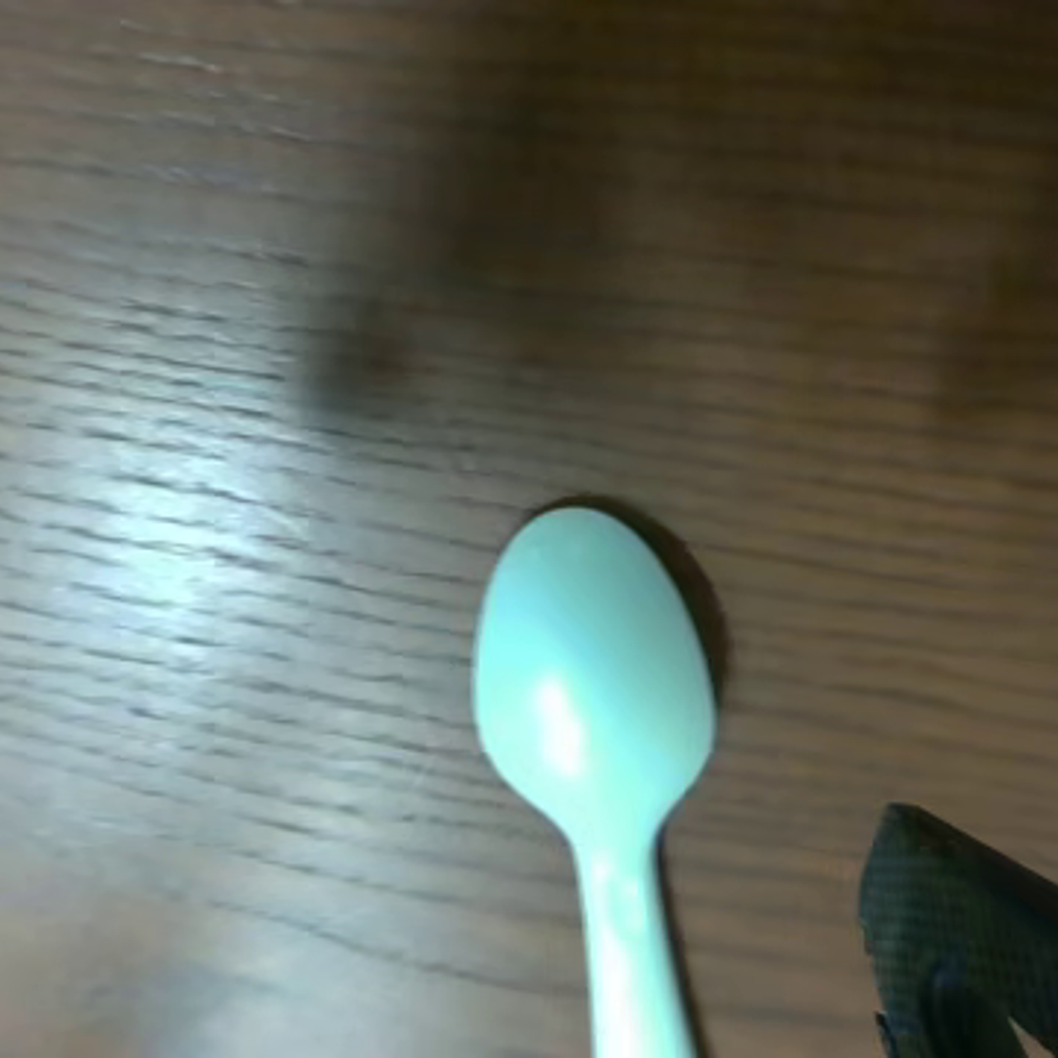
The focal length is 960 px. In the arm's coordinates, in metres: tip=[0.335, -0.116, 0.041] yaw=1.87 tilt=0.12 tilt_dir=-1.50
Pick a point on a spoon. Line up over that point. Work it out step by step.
Spoon: at (595, 700)
Going straight down, the gripper lands at: (439, 616)
Gap right in the picture ~ 0.022 m
Gap up in the picture ~ -0.006 m
Picture right, in the arm's axes = (cos(yaw), sin(yaw)) = (cos(1.87), sin(1.87)) = (-0.295, 0.956)
Picture up, in the arm's axes = (-sin(yaw), cos(yaw)) = (-0.956, -0.295)
Move = gap right * picture right + gap up * picture up = 0.022 * (-0.295, 0.956) + (-0.006) * (-0.956, -0.295) = (-0.001, 0.023) m
Target = tip + move = (0.335, -0.116) + (-0.001, 0.023) = (0.334, -0.093) m
Distance to move = sqrt((-0.001)**2 + 0.023**2) = 0.023 m
Already lined up (within 0.02 m)? 0.023 >= 0.02, so no
